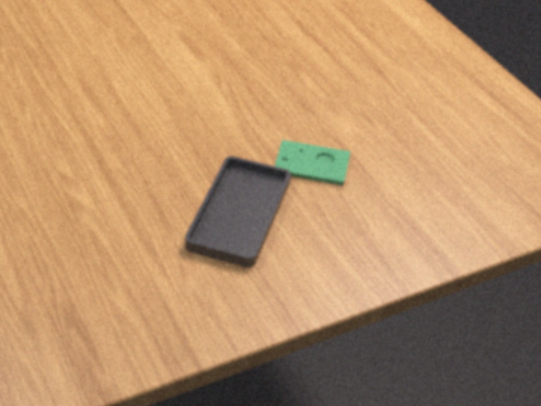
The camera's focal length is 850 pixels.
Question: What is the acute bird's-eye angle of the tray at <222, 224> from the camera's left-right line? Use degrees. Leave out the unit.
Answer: 74

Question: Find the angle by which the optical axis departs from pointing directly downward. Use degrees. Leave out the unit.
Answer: 47

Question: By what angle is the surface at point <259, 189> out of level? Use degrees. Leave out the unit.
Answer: 0

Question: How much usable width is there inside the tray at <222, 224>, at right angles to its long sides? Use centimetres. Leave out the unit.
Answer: 8

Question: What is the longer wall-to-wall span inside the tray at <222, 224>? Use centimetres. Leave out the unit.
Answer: 16

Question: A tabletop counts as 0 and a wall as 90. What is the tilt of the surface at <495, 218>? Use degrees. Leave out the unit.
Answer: 0

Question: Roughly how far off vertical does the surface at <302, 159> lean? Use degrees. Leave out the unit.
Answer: 89

